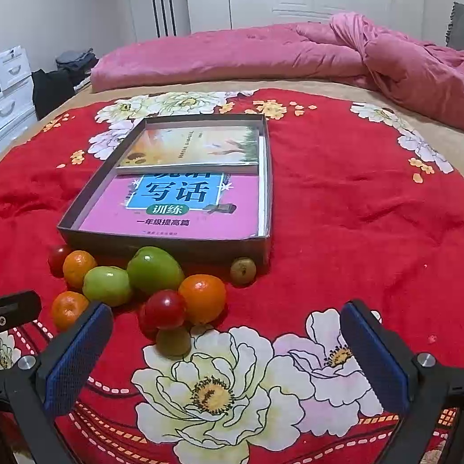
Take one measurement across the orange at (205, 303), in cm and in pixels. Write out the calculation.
Actual size ≈ 3.9 cm
Edge pixels: (196, 275), (212, 320)
Apparent size = √((212 − 196)² + (320 − 275)²) = 48 px
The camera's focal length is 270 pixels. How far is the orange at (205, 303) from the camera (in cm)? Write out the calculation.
Depth = focal length × actual size ÷ apparent size = 270 × 3.9 ÷ 48 = 21.9 cm
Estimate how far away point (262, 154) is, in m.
0.379
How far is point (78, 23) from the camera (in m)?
1.826
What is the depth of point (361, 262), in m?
0.238
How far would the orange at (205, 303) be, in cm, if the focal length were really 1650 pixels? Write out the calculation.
Depth = focal length × actual size ÷ apparent size = 1650 × 3.9 ÷ 48 = 134.1 cm
